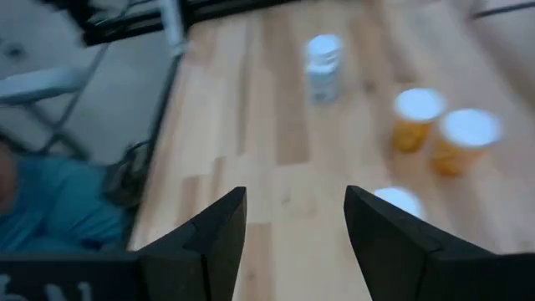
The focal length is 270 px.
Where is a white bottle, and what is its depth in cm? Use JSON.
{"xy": [323, 47], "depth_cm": 34.5}
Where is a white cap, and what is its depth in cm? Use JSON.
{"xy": [419, 104], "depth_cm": 28.7}
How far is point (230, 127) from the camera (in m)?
0.416
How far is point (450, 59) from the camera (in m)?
0.401
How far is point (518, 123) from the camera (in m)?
0.322
